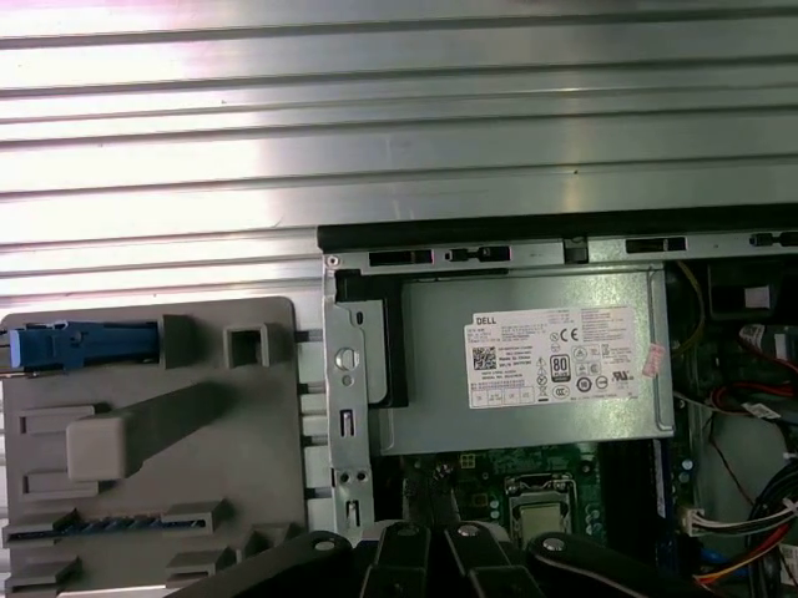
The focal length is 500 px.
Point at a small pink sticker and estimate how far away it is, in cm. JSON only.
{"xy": [657, 351], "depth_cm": 22.2}
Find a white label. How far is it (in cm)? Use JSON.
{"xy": [533, 355], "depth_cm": 22.1}
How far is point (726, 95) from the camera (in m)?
0.387
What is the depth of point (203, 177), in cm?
37.8
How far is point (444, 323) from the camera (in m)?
0.220
